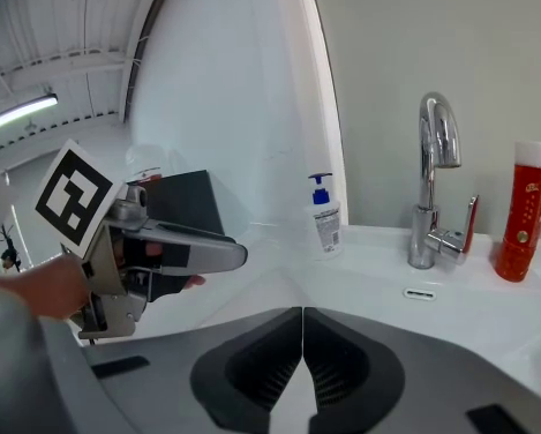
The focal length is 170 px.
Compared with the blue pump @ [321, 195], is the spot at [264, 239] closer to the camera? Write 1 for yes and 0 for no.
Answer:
0
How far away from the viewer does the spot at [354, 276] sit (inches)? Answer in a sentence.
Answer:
The spot at [354, 276] appears at a camera distance of 10.7 inches.
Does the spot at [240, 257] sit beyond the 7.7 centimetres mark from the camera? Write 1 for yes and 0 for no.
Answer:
1
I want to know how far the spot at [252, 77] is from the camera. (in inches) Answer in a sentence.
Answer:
Looking through the camera, the spot at [252, 77] is about 16.9 inches away.
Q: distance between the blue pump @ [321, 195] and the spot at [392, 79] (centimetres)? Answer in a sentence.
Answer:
As the crow flies, the blue pump @ [321, 195] to the spot at [392, 79] is 36.2 centimetres.
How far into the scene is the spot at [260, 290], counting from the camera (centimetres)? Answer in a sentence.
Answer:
The spot at [260, 290] has a depth from the camera of 30.5 centimetres.
